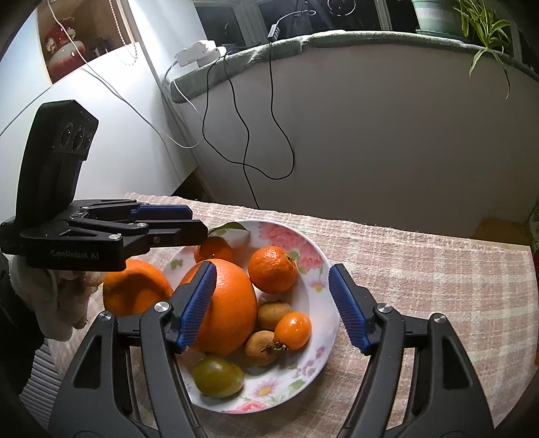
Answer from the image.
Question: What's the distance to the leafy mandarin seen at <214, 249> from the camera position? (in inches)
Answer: About 6.9 inches from the camera.

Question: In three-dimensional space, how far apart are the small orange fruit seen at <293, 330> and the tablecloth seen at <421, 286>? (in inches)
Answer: About 4.7 inches apart.

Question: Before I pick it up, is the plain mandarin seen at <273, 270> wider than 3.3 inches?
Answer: No.

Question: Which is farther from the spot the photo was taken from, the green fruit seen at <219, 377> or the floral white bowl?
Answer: The floral white bowl is deeper.

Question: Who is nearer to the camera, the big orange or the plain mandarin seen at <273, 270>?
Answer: The big orange is the nearer one.

